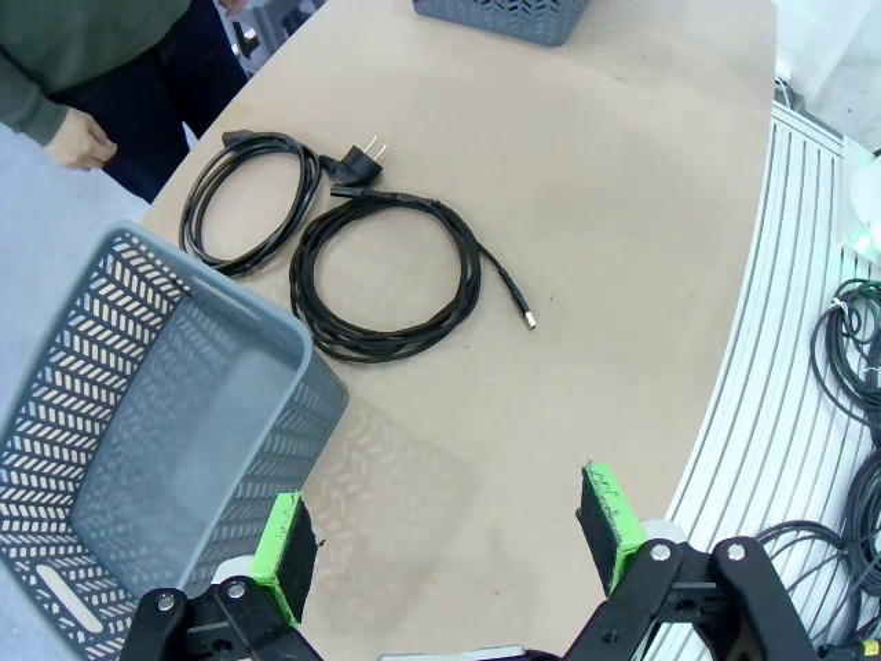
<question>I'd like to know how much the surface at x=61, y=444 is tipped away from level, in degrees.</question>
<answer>89 degrees</answer>
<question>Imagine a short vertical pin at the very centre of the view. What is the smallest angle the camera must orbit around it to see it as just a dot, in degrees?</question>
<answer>18 degrees</answer>
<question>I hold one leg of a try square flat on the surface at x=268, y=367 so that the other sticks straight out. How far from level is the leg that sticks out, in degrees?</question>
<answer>88 degrees</answer>
